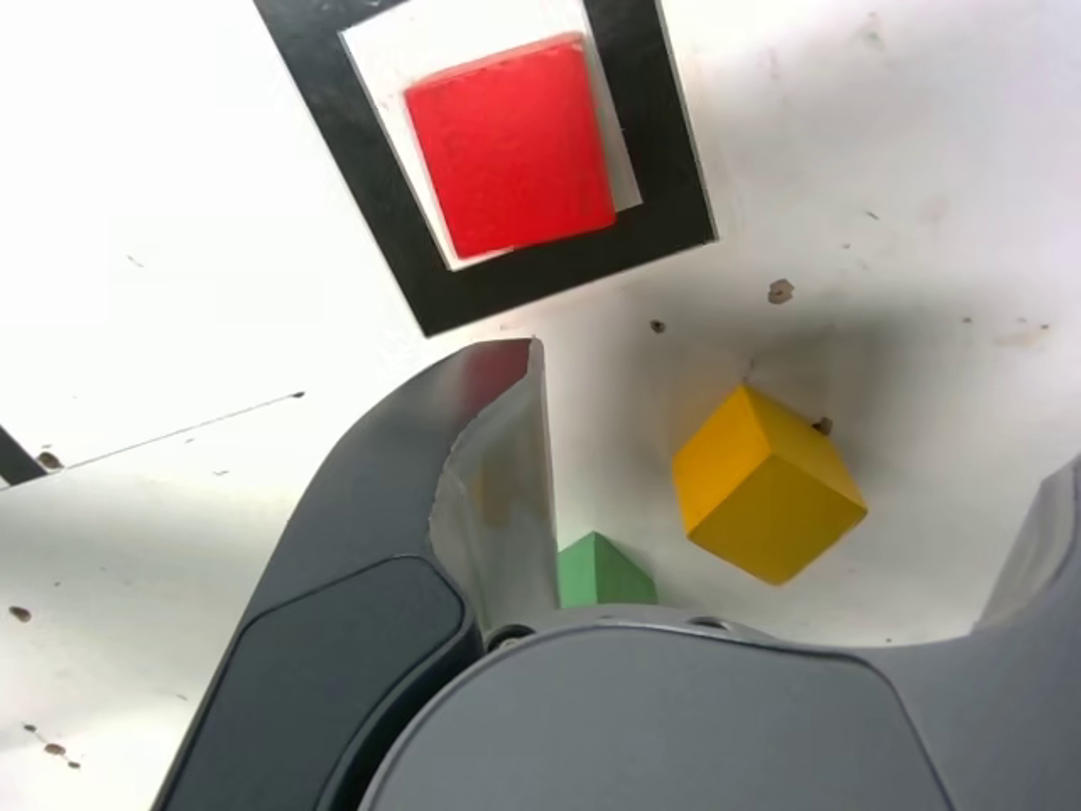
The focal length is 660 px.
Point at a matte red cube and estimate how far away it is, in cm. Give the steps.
Position in the image: (504, 122)
Opposite edges: (490, 56), (539, 242)
Apparent span = sqrt((539 - 490)**2 + (242 - 56)**2) = 192 px
Physical span ~ 4.1 cm
Depth = focal length * physical span / apparent span = 660 * 4.1 / 192 = 14.1 cm
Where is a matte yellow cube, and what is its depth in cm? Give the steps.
Position in the image: (767, 490)
Opposite edges: (697, 434), (826, 549)
Apparent span = sqrt((826 - 697)**2 + (549 - 434)**2) = 173 px
Physical span ~ 5.4 cm
Depth = focal length * physical span / apparent span = 660 * 5.4 / 173 = 20.6 cm
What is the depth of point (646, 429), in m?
0.234
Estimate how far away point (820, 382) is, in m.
0.220
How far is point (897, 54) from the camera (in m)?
0.169
